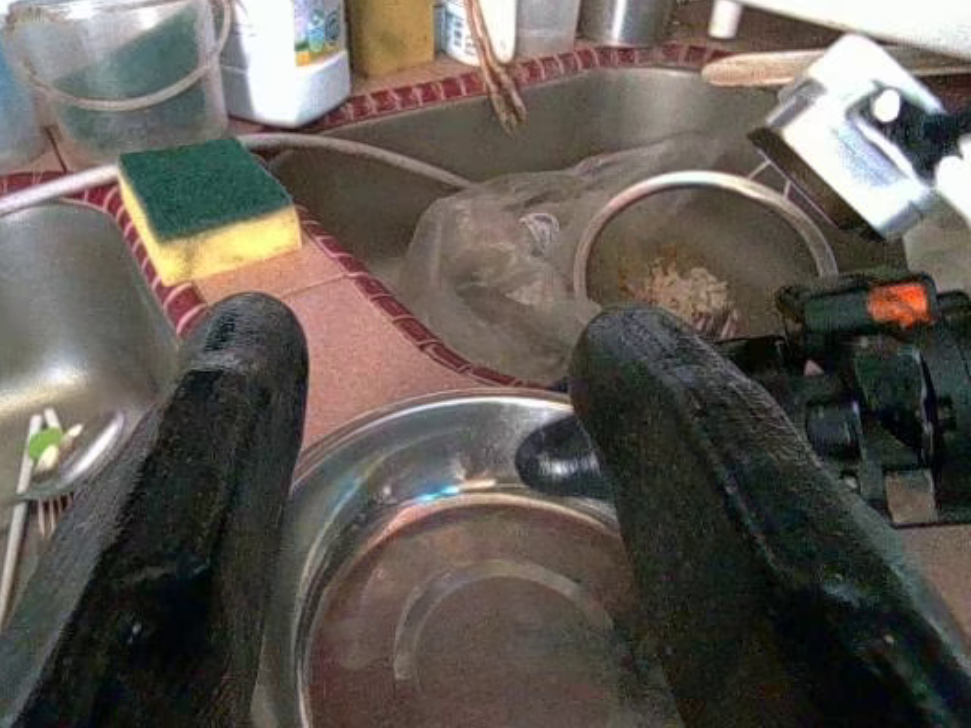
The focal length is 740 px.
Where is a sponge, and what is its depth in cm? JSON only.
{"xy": [208, 212], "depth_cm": 34.2}
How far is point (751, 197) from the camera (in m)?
0.528
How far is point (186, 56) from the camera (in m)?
0.418
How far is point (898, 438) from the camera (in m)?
0.160
